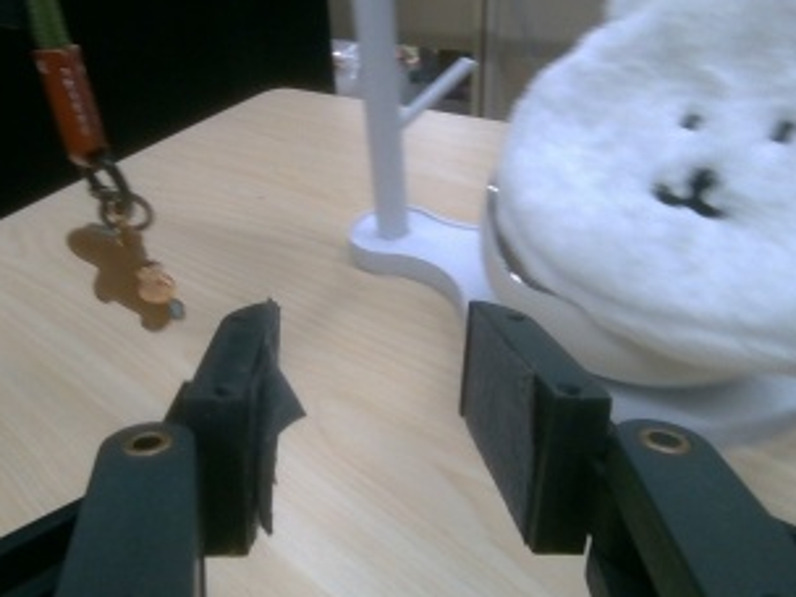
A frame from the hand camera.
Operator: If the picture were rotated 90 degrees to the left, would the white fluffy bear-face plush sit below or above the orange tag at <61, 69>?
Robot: Above.
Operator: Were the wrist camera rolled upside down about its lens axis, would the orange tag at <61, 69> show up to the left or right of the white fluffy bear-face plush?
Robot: Right.
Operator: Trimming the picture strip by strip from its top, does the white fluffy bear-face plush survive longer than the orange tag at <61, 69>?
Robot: Yes.
